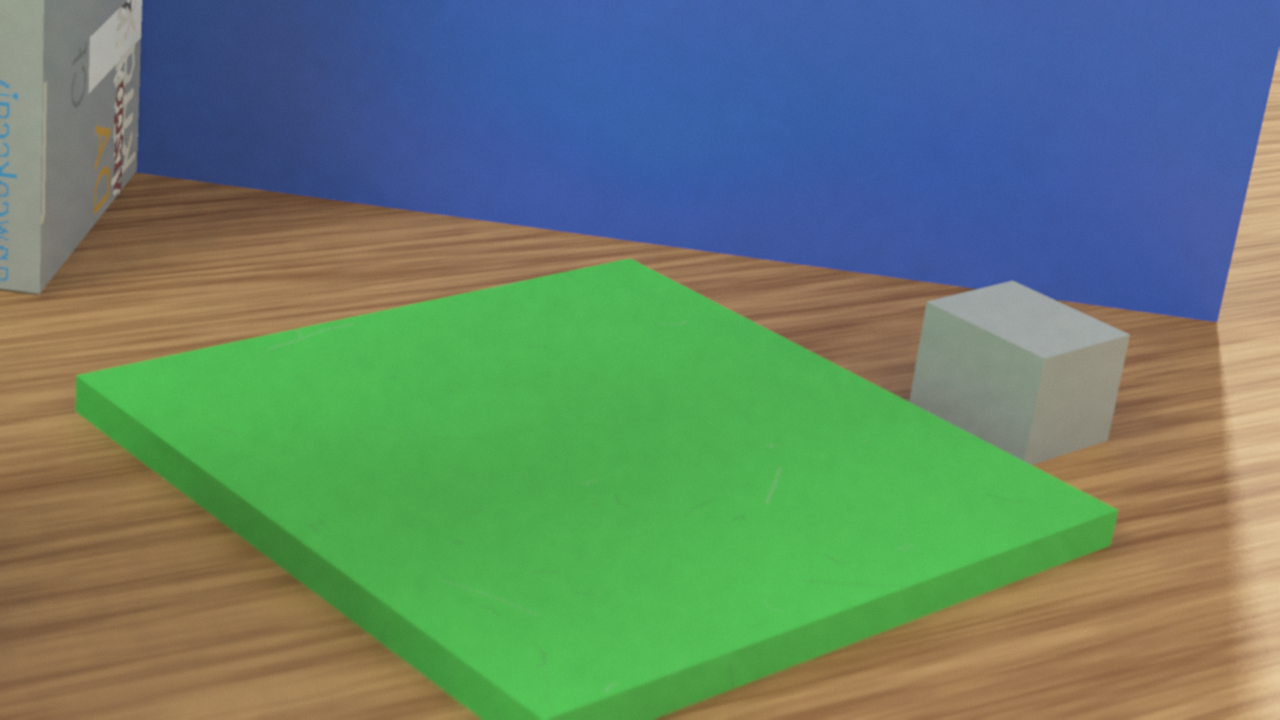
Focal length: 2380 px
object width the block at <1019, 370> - 3.2 cm
